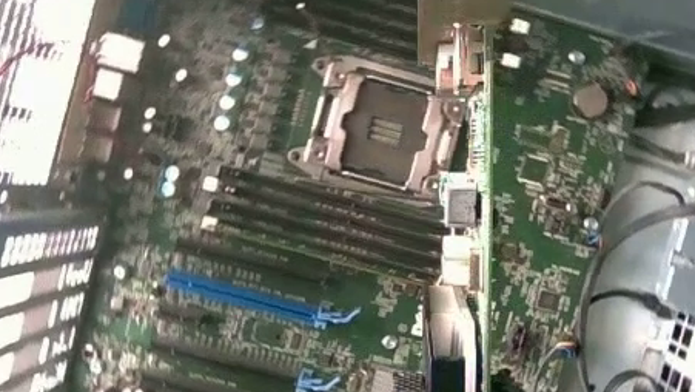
Prompt: In the wrist camera's frame, what's the left/right, up/down and forward/back translation from the motherboard near (290,150) to the CPU socket near (386,131)? Report lengths in cm. Count left and down and forward as positive.
Response: (-5.6, -1.1, +0.1)

Prompt: Is the CPU socket too wide for fingers limited to a 3.4 cm opening? Reply YES or NO.
Response: YES

